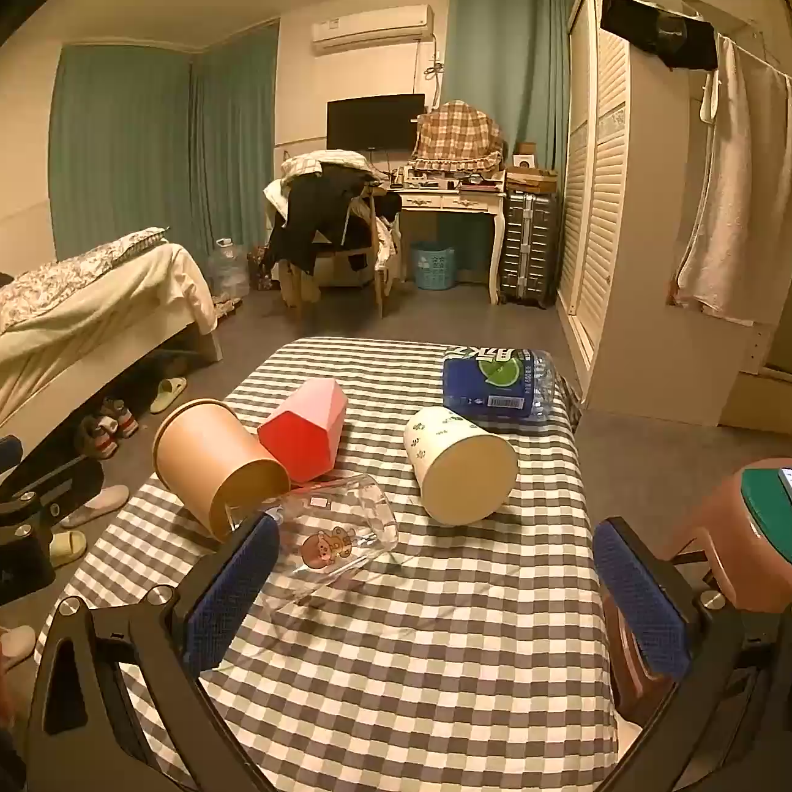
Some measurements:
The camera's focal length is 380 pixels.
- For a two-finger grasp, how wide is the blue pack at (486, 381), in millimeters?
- roughly 66 mm
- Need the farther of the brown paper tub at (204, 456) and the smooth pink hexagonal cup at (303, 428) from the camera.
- the smooth pink hexagonal cup
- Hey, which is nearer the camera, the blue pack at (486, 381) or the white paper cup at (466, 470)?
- the white paper cup
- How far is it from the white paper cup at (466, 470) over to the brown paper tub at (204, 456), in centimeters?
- roughly 17.6 cm
